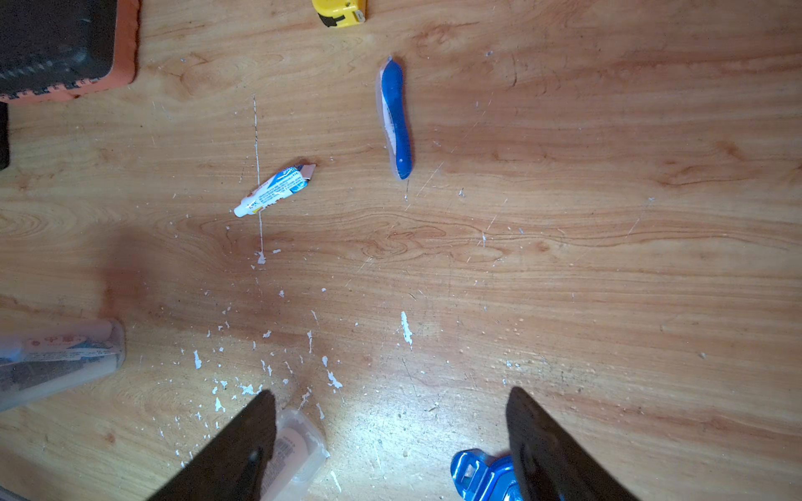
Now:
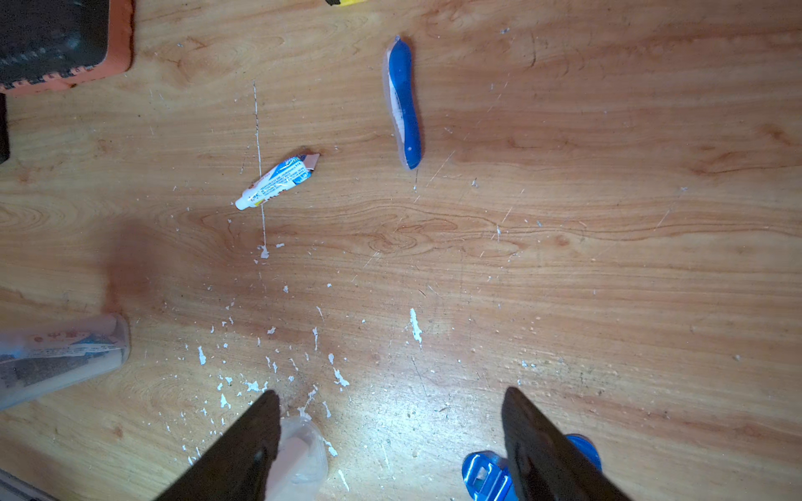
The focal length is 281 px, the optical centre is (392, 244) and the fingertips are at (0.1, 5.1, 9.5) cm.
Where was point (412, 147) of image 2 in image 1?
[403, 158]
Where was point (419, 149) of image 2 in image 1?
[410, 160]
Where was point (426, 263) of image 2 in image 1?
[416, 268]
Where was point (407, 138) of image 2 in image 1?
[398, 150]
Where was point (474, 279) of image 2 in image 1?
[461, 283]
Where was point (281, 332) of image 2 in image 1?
[276, 336]
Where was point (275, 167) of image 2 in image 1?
[273, 176]
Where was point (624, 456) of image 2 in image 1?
[602, 450]
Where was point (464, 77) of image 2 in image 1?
[451, 95]
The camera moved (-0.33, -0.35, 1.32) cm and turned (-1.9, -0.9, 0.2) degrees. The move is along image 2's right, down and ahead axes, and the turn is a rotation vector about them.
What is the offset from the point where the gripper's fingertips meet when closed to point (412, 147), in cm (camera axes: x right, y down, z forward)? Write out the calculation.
In image 1: (403, 158)
Lens distortion: small
Without the rotation = (403, 158) rotated by (1.9, 0.9, -0.2) degrees = (407, 148)
Shift in x = 407 − 412 = -5 px, too small to triangulate
Depth ≈ 24.3 cm
Right of the camera ≈ 1.8 cm
Down from the camera ≈ -7.8 cm
Offset = (right, down, depth) − fingertips = (1.8, -7.8, 24.3) − (0.1, 5.1, 9.5) = (1.7, -12.9, 14.8) cm
Between the fingers? no
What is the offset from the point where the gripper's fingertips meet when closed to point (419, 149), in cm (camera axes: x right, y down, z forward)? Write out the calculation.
In image 1: (410, 160)
Lens distortion: small
Without the rotation = (410, 160) rotated by (1.9, 0.9, -0.2) degrees = (414, 150)
Shift in x = 414 − 419 = -5 px, too small to triangulate
Depth ≈ 24.5 cm
Right of the camera ≈ 2.4 cm
Down from the camera ≈ -7.7 cm
Offset = (right, down, depth) − fingertips = (2.4, -7.7, 24.5) − (0.1, 5.1, 9.5) = (2.3, -12.8, 15.0) cm
Between the fingers? no
